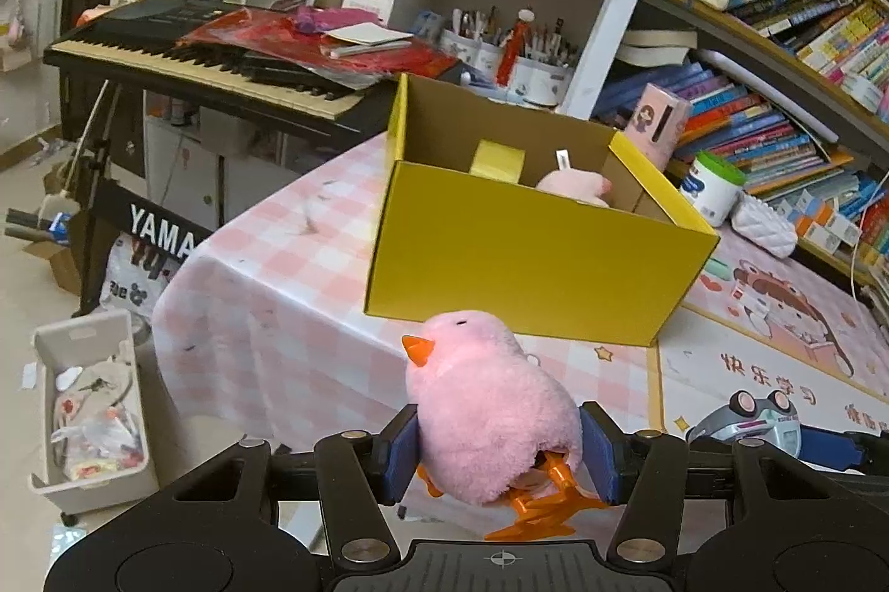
Would a gripper entering from the right border of the photo reach the keyboard near <208, 71> sooner than one entering from the left border?
A: no
B: yes
Answer:
A
Scanning the photo from its right edge to its left, does the centre come after or before the keyboard near <208, 71>?
A: after
B: before
Answer:
B
